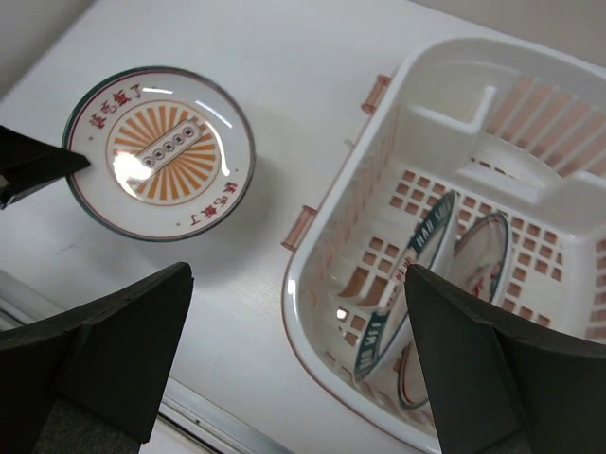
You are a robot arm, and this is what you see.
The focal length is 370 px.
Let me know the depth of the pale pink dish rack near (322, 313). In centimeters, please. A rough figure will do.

44 centimeters

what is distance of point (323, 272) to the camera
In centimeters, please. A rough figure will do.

40 centimeters

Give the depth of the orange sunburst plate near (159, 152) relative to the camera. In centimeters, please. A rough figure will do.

42 centimeters

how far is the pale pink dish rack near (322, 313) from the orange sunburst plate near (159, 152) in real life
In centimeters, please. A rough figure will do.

26 centimeters

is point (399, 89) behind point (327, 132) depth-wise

No

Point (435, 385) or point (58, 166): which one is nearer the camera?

Point (435, 385)

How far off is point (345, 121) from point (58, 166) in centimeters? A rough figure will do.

37 centimeters

